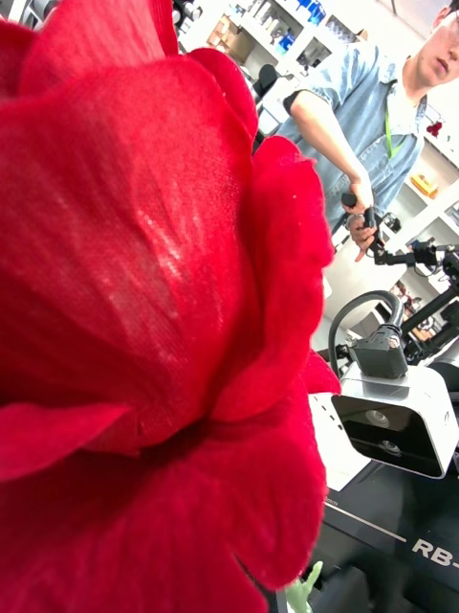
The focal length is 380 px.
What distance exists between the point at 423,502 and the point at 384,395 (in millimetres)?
69

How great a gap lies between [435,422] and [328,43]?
577.2cm

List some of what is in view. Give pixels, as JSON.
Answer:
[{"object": "red flowers", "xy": [143, 287]}]

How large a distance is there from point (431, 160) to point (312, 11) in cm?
241.4

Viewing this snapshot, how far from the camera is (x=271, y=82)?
6.254ft

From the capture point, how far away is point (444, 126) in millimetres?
4422

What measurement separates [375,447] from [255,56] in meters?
6.102

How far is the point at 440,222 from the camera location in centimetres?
448.9

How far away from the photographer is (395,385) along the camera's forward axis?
0.461 feet

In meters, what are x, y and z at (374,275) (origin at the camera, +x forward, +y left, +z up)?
(2.025, -0.795, 0.170)

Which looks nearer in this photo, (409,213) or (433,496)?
(433,496)

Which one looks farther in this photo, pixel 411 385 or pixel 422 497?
pixel 422 497

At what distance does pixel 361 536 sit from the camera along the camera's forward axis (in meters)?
0.160

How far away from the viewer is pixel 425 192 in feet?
14.901

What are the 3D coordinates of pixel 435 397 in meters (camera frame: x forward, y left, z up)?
(0.137, -0.077, -0.033)

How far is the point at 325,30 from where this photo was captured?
15.319 feet

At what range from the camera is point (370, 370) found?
0.486ft

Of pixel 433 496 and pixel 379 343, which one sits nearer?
pixel 379 343
